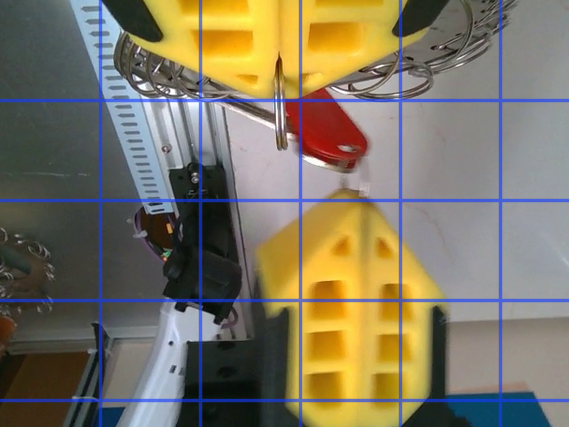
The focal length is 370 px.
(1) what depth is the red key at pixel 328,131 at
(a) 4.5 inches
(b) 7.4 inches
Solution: a
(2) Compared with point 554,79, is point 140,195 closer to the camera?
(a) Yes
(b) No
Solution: b
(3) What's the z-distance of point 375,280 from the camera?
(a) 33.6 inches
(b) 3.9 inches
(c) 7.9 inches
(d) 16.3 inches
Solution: b
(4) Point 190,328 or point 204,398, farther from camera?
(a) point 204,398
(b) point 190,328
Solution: b
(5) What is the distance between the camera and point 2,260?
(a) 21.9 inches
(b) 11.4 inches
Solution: a
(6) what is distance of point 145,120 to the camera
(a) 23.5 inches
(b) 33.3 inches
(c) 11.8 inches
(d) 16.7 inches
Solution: d
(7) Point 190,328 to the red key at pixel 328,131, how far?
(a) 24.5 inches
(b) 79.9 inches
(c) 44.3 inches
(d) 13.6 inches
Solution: d
